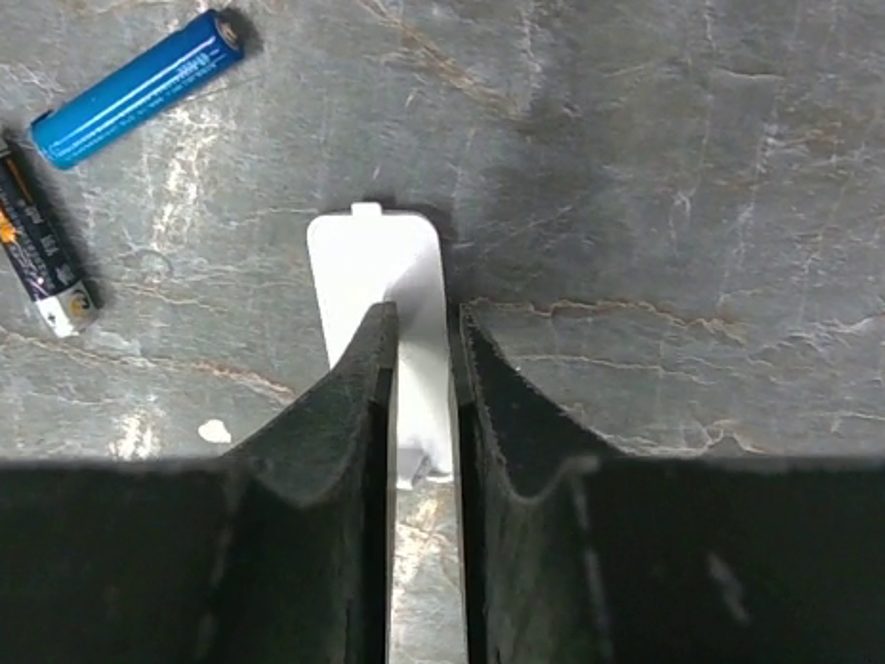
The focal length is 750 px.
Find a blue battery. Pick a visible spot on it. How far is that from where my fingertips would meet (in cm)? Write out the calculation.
Where the fingertips would meet: at (422, 319), depth ≈ 14.9 cm
Blue battery: at (69, 132), depth ≈ 13.6 cm
Forward = object depth - fingertip depth = 13.6 - 14.9 = -1.3 cm
Right of the fingertips ≈ -6.4 cm
Down from the fingertips ≈ -3.6 cm
Straight-line distance = sqrt(forward^2 + right^2 + down^2) = sqrt((-1.3)^2 + (-6.4)^2 + (-3.6)^2) = 7.5 cm
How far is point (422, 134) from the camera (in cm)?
14.1
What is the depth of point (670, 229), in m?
0.144
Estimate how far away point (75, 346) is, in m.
0.162
